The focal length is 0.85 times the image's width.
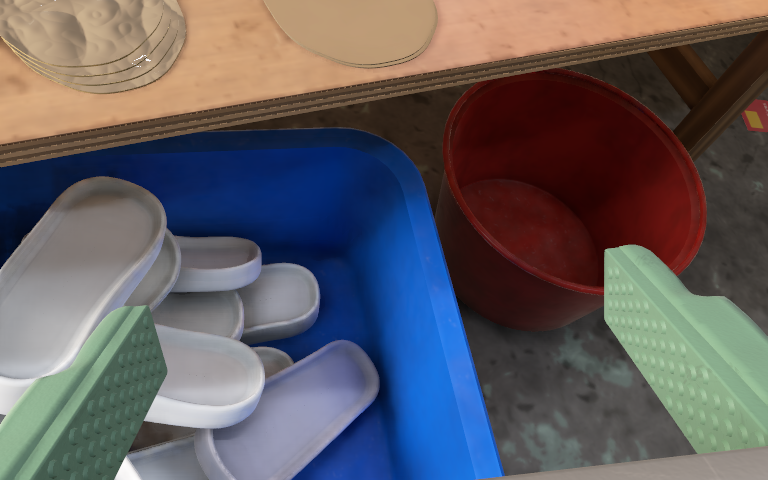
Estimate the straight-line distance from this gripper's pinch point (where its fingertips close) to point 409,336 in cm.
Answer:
53.6

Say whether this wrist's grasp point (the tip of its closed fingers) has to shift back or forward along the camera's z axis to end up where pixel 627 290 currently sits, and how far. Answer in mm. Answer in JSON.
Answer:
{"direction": "back", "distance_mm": 20}

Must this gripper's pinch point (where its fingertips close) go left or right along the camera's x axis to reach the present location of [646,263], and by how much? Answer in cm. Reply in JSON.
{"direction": "right", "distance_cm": 6.0}

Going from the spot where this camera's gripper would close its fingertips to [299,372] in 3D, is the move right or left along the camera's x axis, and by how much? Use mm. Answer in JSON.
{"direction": "left", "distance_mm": 89}

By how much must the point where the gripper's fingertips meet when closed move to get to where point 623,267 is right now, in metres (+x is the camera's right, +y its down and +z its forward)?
(0.055, -0.012, -0.016)

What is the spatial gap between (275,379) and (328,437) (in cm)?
8.0

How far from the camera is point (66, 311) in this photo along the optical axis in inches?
20.04

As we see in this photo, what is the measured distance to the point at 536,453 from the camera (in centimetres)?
99.4

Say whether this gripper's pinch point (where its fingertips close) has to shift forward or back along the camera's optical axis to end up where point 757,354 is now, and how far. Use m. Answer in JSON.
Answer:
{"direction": "back", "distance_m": 0.053}

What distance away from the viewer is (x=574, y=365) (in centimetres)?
108.2

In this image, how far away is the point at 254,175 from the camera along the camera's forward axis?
721 millimetres

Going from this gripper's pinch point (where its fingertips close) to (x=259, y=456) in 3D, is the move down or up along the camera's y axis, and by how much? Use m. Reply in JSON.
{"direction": "down", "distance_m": 0.187}

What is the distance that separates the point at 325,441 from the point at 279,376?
80mm

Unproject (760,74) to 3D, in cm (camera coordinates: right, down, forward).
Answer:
(62.7, -27.6, 109.0)

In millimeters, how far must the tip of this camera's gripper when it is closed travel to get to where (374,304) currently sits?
633

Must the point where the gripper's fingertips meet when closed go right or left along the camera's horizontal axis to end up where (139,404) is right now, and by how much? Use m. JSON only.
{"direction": "left", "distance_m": 0.053}

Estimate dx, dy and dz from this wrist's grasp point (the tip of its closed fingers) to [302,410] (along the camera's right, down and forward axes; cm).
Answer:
(-8.3, 15.8, 51.1)

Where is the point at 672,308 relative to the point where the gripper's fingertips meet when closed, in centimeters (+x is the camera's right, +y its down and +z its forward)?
(5.8, -0.4, -3.5)

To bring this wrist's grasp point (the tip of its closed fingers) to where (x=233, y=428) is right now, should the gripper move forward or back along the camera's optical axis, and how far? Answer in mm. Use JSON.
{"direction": "forward", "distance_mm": 453}

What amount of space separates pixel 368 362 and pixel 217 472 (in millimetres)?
238
